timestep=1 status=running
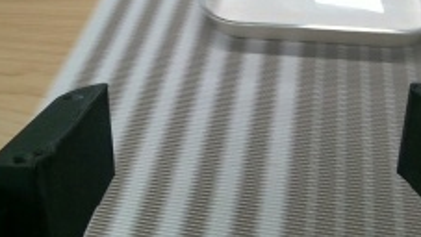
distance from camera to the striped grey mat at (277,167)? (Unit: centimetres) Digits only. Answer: 20.2
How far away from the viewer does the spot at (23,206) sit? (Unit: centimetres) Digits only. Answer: 6.7
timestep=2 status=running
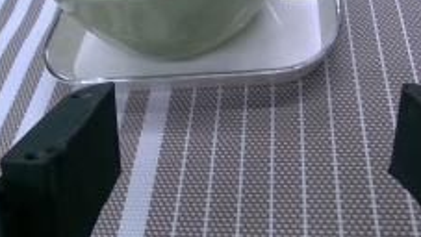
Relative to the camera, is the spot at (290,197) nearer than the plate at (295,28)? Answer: Yep.
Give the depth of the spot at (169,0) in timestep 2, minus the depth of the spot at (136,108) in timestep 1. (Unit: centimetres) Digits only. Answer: -8.9
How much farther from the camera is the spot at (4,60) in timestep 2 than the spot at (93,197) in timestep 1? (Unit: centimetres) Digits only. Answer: 15.9
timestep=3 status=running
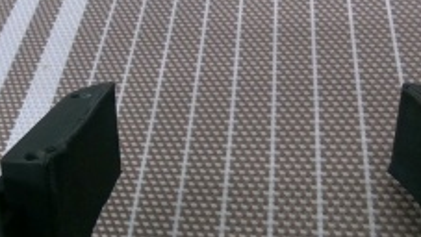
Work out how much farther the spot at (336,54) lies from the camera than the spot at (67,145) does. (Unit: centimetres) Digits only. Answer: 5.6
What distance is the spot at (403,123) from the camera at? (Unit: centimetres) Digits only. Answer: 8.7
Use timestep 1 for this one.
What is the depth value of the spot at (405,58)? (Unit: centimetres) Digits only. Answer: 23.1
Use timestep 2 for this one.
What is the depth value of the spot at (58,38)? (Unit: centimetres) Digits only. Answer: 21.8
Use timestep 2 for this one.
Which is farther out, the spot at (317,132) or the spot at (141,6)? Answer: spot at (317,132)
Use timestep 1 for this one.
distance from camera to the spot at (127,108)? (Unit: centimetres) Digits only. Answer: 23.6
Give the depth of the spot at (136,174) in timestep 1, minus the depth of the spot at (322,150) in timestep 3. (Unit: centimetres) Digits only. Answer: 9.5
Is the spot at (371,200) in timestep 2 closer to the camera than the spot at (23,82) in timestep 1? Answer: Yep.
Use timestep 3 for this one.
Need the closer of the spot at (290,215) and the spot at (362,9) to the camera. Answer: spot at (290,215)
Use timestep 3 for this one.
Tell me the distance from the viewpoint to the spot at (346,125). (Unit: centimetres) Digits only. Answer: 11.7
